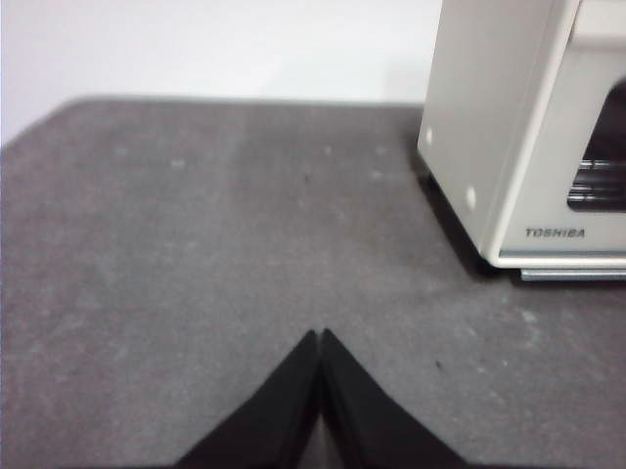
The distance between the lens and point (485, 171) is 30.6cm.
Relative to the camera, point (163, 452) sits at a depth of 21.7cm.
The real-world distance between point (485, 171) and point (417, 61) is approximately 43.7cm.
